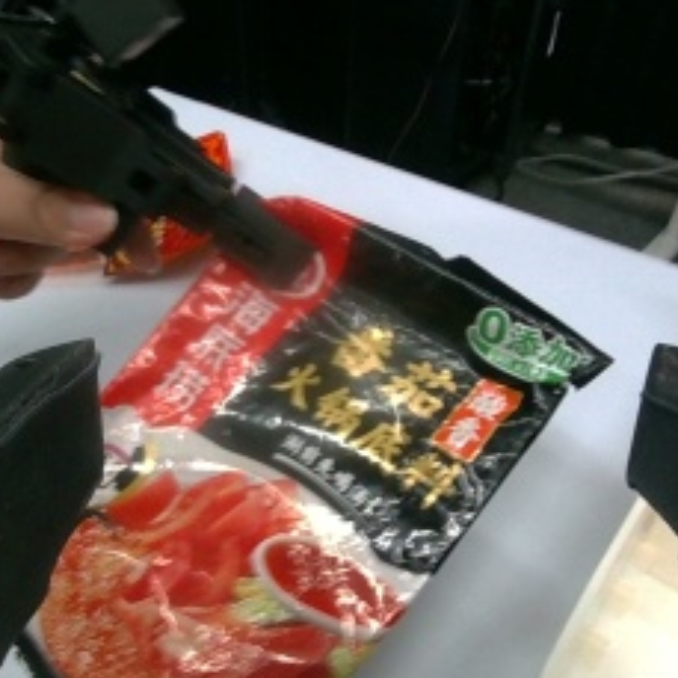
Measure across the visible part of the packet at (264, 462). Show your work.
Real span: about 14.8 cm
Endpoints: (135, 356), (419, 588)
Span in pixels = sqrt((419 - 135)^2 + (588 - 356)^2) = 367 px
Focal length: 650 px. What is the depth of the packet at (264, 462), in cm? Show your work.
Distance = focal length * real span / span in pixels = 650 * 14.8 / 367 = 26.2 cm
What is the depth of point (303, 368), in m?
0.26
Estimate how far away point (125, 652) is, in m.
0.21
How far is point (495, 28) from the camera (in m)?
1.83
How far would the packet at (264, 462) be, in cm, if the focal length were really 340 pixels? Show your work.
Distance = focal length * real span / span in pixels = 340 * 14.8 / 367 = 13.7 cm
